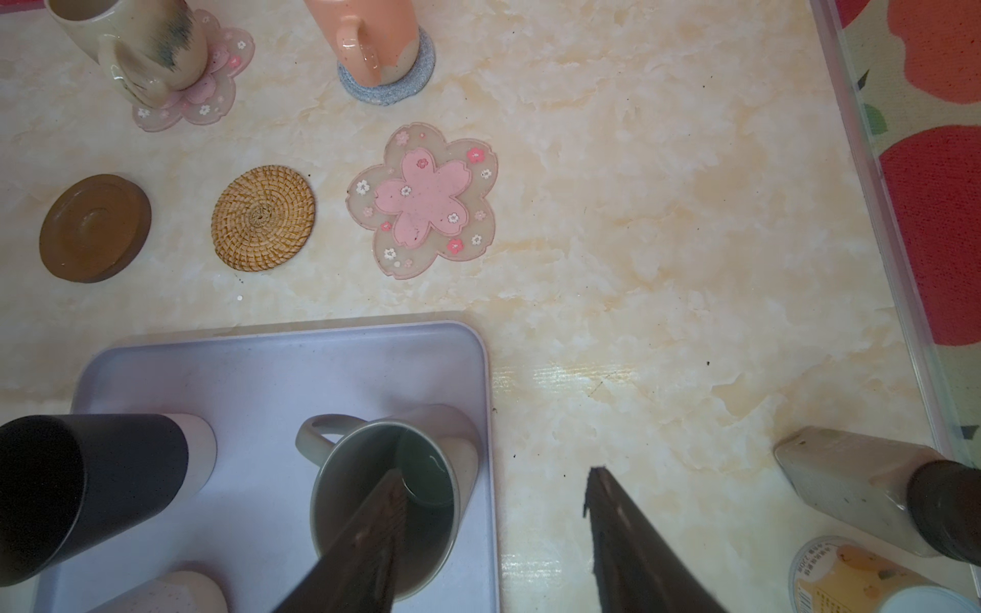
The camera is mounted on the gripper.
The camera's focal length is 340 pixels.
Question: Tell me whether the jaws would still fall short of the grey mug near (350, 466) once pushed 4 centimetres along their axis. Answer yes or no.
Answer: yes

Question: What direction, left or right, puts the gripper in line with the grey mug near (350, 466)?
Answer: Going by the photo, left.

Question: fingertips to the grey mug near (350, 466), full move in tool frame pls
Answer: It's 8.5 centimetres to the left, 9.2 centimetres down and 8.0 centimetres forward.

